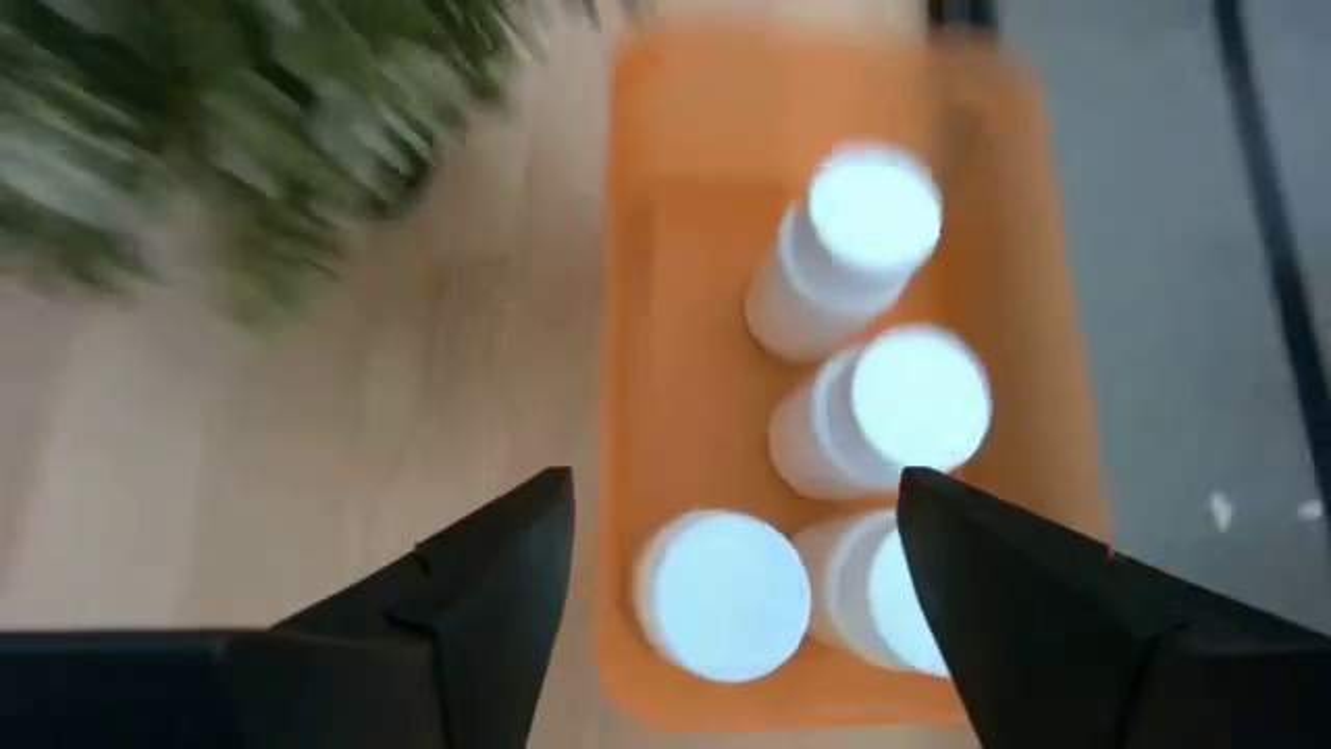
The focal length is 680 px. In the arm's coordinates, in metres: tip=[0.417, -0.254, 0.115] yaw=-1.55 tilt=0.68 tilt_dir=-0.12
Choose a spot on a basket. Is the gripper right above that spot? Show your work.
Basket: pixel (670, 313)
Going straight down, the gripper lands at: (693, 524)
Gap right in the image: about 0.003 m
Gap up in the image: about 0.080 m
Image right, in the arm's axes = (cos(yaw), sin(yaw)) = (cos(-1.55), sin(-1.55)) = (0.021, -1.000)
Image up, in the arm's axes = (-sin(yaw), cos(yaw)) = (1.000, 0.021)
Move = gap right * image right + gap up * image up = 0.003 * (0.021, -1.000) + 0.080 * (1.000, 0.021) = (0.080, -0.001) m
New position = tip + move = (0.417, -0.254) + (0.080, -0.001) = (0.497, -0.255) m
Distance to move = sqrt(0.080^2 + (-0.001)^2) = 0.080 m
Lined up (within 0.02 m)? 0.080 >= 0.02, so no
